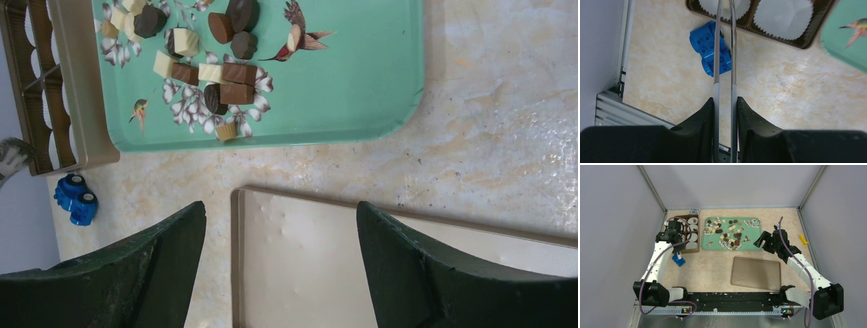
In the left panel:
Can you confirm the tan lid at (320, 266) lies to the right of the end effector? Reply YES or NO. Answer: YES
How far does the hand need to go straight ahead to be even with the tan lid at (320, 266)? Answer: 1.4 inches
